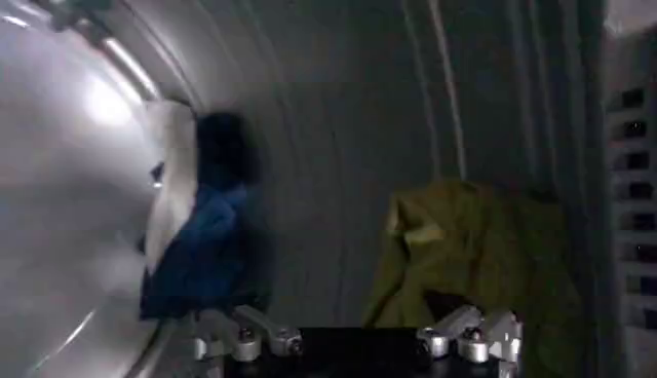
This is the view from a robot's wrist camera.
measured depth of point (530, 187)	23.9 cm
